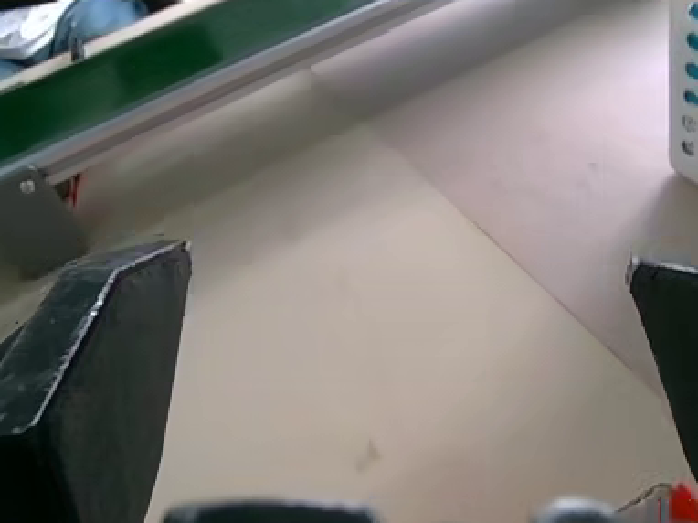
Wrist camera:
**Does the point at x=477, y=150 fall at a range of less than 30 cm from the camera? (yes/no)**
no

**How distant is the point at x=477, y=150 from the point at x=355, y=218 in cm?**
8.1 cm

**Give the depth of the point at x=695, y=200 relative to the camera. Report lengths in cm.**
33.9 cm

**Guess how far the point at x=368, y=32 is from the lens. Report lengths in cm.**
43.4 cm

